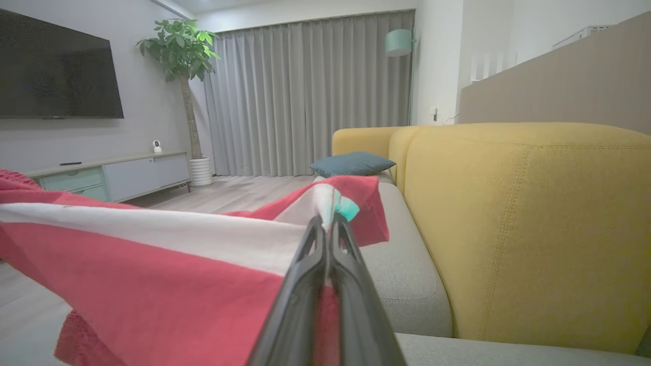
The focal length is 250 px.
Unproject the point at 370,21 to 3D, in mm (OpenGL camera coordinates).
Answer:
(585, 2379, -3224)

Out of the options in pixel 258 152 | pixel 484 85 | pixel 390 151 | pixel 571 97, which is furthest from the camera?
pixel 258 152

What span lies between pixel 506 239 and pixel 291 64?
3772mm

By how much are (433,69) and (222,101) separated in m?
3.018

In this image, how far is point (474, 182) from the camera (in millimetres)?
492

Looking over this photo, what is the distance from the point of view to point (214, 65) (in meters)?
3.470

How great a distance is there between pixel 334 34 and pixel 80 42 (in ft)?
8.962

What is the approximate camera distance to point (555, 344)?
422mm

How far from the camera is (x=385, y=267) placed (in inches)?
23.69

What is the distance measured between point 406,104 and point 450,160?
10.271 feet

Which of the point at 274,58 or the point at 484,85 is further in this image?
the point at 274,58

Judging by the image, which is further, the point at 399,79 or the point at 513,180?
the point at 399,79

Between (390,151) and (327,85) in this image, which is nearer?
(390,151)

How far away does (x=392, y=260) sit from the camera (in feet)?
2.063

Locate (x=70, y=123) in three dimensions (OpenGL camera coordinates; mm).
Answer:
(-2174, 683, -2036)

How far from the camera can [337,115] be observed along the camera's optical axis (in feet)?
11.821

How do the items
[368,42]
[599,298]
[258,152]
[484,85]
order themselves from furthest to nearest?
[258,152], [368,42], [484,85], [599,298]

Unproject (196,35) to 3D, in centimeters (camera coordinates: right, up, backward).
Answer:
(-157.2, 203.3, -296.8)

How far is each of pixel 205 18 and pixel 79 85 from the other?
7.310 feet

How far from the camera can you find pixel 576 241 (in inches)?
14.58

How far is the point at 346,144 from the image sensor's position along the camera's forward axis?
2.795 m

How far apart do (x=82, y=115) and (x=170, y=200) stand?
3.421 feet

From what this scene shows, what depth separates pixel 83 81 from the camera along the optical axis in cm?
206.1
